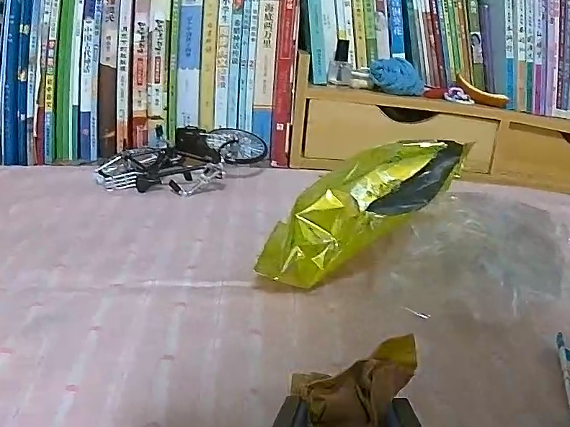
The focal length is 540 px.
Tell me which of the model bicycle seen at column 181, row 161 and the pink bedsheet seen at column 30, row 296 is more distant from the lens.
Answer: model bicycle
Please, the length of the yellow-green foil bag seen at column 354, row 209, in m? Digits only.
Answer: 0.137
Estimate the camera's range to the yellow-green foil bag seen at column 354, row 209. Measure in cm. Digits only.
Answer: 30.3
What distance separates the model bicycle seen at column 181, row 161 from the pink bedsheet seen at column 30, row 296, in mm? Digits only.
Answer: 265
